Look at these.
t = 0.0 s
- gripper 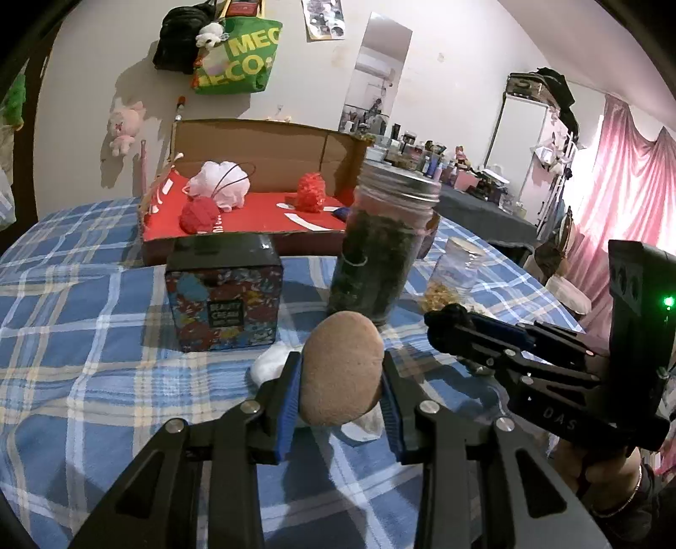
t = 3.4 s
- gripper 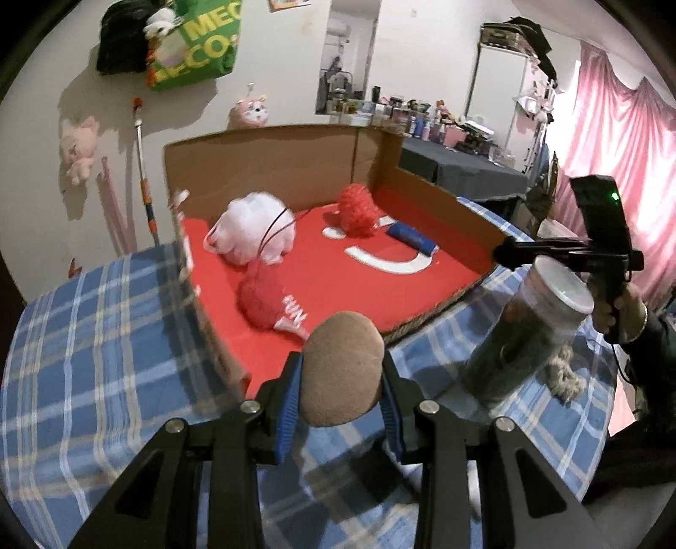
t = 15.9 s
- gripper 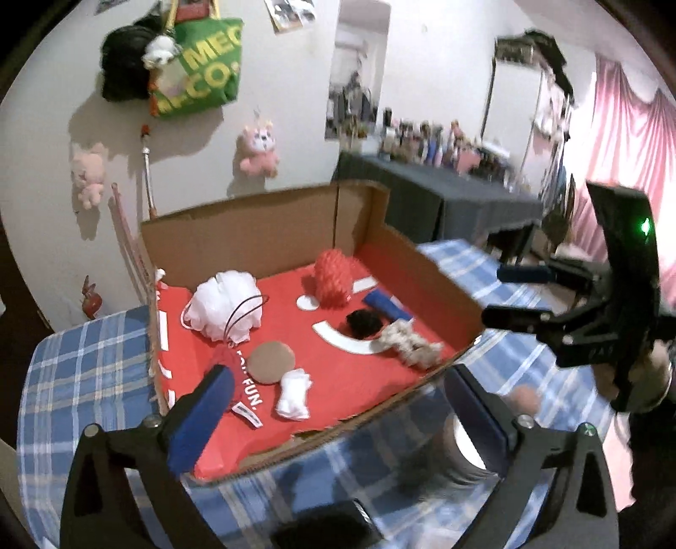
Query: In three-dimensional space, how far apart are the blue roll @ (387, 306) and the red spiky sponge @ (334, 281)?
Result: 8.1 cm
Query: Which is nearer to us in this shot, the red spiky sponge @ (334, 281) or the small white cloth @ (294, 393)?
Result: The small white cloth
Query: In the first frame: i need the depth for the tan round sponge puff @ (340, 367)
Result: 10.2 cm
